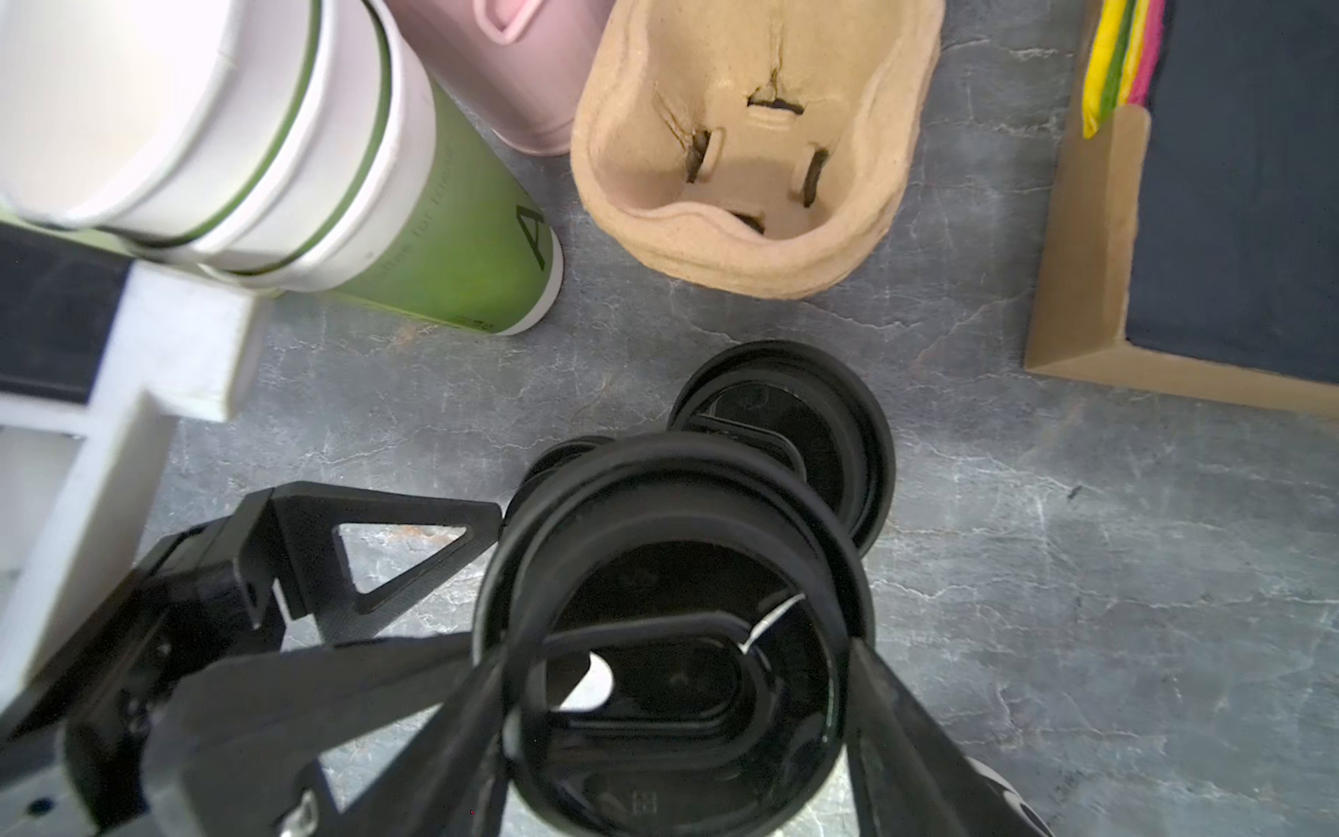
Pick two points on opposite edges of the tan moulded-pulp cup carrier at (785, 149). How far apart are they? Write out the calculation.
Actual size ~ 10.4 cm
Endpoints: (572, 149), (913, 149)
Size in the image = 913 - 572 = 341 px
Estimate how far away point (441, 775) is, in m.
0.066
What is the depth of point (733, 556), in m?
0.091
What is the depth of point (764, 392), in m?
0.168
